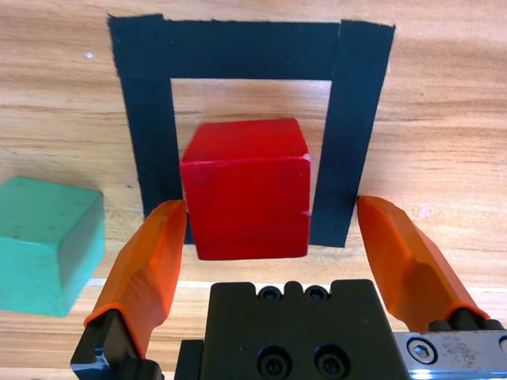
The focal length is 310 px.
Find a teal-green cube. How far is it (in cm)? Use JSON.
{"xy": [51, 222], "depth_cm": 12.2}
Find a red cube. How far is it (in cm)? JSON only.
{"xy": [245, 169], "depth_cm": 9.5}
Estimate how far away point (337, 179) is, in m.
0.142
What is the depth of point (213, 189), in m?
0.099
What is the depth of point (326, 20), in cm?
11.0
